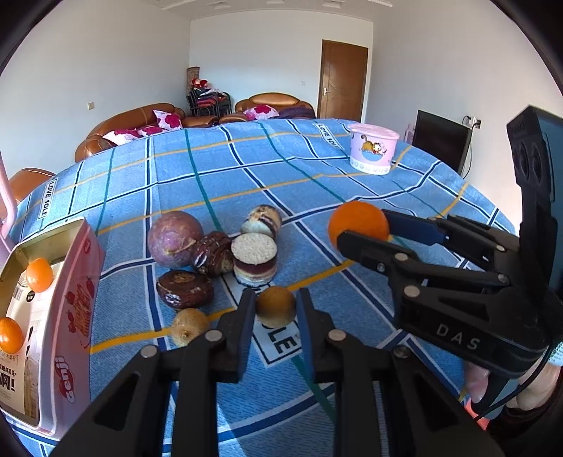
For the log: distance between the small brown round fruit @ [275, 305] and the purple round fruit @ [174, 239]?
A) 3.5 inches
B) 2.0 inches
A
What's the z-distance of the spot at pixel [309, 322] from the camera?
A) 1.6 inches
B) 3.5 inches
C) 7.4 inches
B
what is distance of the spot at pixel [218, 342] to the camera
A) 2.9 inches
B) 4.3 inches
A
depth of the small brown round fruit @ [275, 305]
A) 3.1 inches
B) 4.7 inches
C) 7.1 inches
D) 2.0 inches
B
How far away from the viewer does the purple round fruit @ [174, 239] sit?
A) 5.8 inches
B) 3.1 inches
A
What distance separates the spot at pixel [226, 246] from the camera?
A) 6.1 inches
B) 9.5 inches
A
